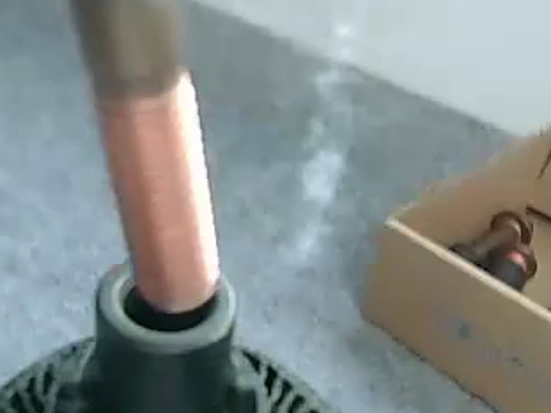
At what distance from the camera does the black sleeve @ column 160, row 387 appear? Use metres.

about 0.100 m

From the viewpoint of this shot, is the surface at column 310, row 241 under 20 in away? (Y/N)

Y

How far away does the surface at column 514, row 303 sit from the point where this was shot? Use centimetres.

about 29.2 cm

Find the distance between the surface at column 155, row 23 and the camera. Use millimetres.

about 76 mm

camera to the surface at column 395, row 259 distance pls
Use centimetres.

about 32.6 cm

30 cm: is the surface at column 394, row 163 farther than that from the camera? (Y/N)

Y

